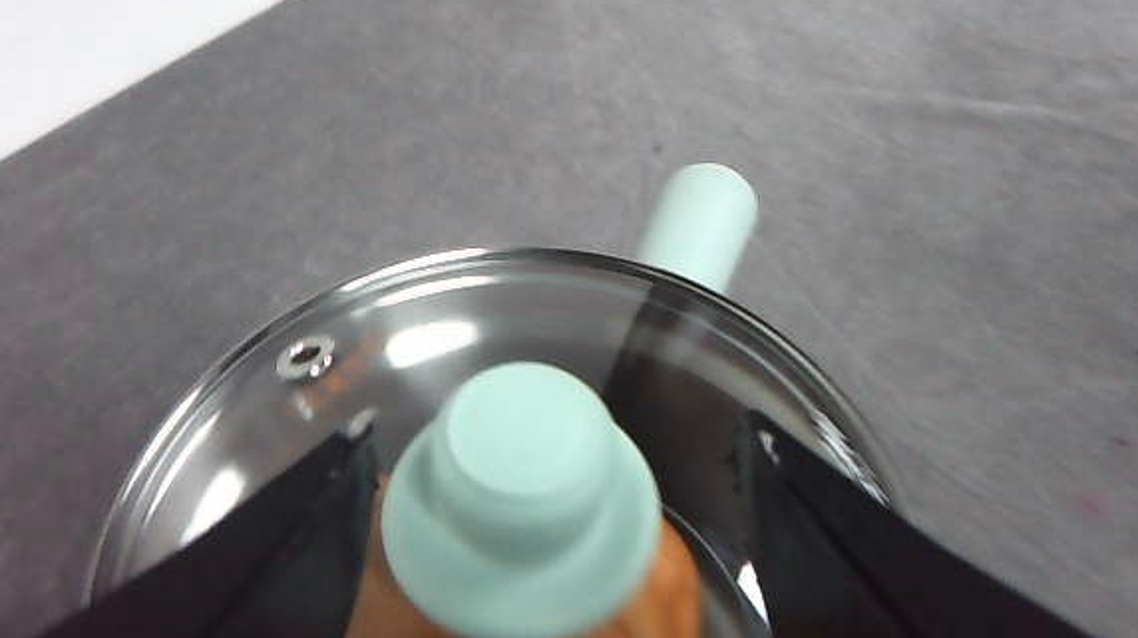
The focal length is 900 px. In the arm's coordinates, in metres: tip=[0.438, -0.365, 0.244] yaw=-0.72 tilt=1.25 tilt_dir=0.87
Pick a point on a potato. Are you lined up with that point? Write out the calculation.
Potato: at (673, 615)
Going straight down, the gripper lands at: (580, 612)
Gap right in the picture ≈ 0.018 m
Gap up in the picture ≈ 0.019 m
Picture right, in the arm's axes = (cos(yaw), sin(yaw)) = (cos(-0.72), sin(-0.72)) = (0.752, -0.659)
Picture up, in the arm's axes = (-sin(yaw), cos(yaw)) = (0.659, 0.752)
Move = gap right × picture right + gap up × picture up = 0.018 × (0.752, -0.659) + 0.019 × (0.659, 0.752) = (0.026, 0.002) m
Target = tip + move = (0.438, -0.365) + (0.026, 0.002) = (0.464, -0.363) m
Length of the move = √(0.026² + 0.002²) = 0.026 m
Lined up (within 0.02 m)? 0.026 ≥ 0.02, so no
